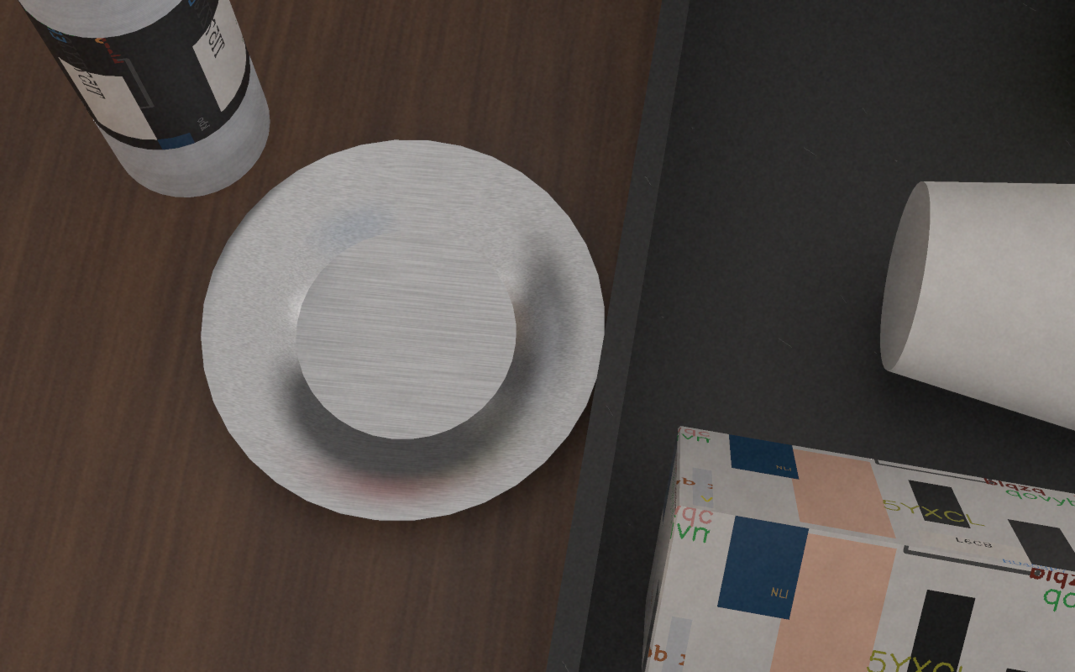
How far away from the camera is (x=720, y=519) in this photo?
0.403 meters

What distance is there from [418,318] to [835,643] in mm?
192

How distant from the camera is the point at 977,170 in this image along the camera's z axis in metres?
0.538

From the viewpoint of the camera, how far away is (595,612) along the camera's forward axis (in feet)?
1.590

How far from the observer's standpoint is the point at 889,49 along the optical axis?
55.4cm

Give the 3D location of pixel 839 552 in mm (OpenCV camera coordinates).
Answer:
(85, 61, 402)

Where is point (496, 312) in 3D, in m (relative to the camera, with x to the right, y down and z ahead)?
(-0.015, -0.008, 0.518)

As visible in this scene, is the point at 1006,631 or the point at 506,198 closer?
the point at 1006,631

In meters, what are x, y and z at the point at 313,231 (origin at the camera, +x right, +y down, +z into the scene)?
(-0.082, -0.038, 0.522)

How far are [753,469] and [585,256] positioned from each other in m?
0.112

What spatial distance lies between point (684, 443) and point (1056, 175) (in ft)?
0.641

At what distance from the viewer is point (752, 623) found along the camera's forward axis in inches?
16.15

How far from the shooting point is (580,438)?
507 mm

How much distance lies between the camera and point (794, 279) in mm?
524

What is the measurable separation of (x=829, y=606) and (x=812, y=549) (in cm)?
1.8

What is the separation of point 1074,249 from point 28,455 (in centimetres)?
35.7

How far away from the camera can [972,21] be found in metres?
0.558

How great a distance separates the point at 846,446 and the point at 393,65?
22.4cm

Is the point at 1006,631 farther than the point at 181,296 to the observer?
No

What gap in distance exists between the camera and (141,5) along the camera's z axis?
1.378 ft

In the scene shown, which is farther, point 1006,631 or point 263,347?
point 263,347
